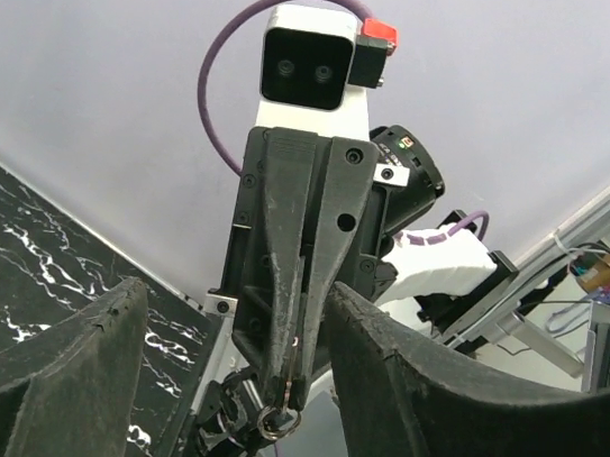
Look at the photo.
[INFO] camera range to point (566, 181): 29 in
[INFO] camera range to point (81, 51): 27 in
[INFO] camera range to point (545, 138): 28 in
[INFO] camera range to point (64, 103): 29 in
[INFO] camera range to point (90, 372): 3 in
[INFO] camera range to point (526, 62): 27 in
